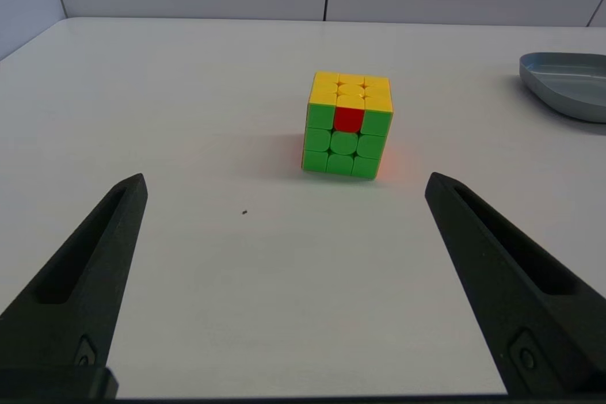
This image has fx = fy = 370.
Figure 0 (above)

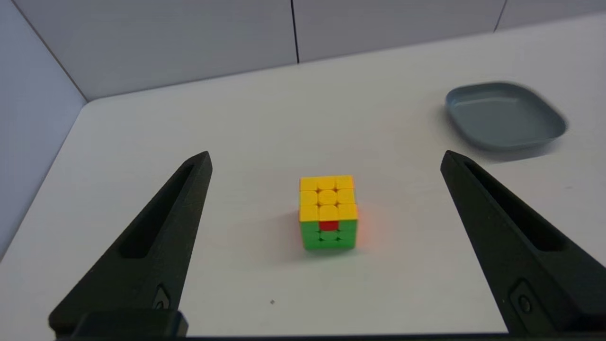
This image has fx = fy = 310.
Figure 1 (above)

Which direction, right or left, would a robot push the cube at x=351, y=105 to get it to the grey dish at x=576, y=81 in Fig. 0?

Right.

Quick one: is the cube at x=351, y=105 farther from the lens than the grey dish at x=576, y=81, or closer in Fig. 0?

Closer.

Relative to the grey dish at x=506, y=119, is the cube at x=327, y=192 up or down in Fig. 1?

Down.

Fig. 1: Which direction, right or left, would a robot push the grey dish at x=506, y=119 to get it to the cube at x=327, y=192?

Left.

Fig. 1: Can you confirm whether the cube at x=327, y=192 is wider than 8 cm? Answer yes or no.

No.

